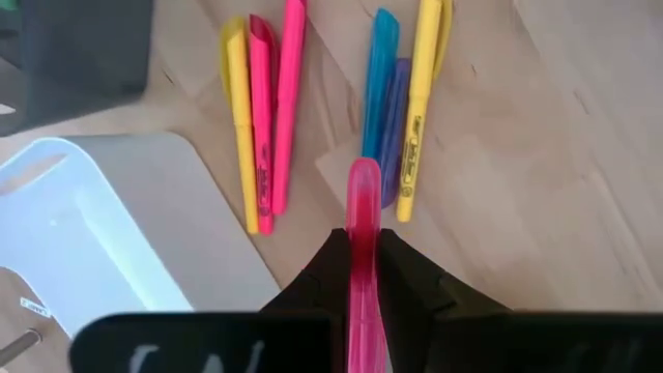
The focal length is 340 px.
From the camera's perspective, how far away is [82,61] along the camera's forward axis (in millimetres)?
177

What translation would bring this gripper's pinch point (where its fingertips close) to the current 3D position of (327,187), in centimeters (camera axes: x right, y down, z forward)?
(-1.4, -2.1, 11.1)

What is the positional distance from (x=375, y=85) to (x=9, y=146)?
0.952 ft

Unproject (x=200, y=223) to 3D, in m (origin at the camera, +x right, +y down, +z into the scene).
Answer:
(-0.081, 0.020, 0.202)

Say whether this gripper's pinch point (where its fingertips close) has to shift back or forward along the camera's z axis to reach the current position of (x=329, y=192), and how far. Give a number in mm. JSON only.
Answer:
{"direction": "forward", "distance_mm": 112}

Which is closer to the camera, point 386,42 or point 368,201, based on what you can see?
point 368,201

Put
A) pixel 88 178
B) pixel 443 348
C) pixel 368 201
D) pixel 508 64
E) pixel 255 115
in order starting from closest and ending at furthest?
pixel 443 348 < pixel 368 201 < pixel 508 64 < pixel 255 115 < pixel 88 178

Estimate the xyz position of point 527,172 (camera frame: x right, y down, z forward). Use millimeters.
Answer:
(113, -10, 194)

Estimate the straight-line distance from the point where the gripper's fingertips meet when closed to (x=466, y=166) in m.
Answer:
0.118

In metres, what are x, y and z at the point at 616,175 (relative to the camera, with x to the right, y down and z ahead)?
(0.158, -0.008, 0.185)

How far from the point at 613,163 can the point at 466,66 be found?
98 millimetres

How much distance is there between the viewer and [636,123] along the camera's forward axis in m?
0.176

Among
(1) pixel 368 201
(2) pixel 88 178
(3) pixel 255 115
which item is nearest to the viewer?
(1) pixel 368 201

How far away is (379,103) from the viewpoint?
7.48 inches

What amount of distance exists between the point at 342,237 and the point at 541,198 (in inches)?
6.10

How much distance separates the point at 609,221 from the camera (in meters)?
0.193

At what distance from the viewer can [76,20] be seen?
0.547 ft

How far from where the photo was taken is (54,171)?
0.677 ft

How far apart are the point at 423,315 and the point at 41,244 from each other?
28.1 cm

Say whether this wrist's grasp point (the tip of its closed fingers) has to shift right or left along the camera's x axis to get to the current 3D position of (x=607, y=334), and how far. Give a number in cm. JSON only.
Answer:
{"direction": "right", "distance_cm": 1.9}

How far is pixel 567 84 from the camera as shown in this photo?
0.579 feet

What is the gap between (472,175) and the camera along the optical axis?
0.657 feet

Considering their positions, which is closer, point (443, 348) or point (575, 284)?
point (443, 348)

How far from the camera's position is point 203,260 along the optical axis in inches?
7.48

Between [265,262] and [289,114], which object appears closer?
[289,114]

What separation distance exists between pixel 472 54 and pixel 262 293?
197mm

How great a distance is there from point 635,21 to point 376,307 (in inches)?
7.41
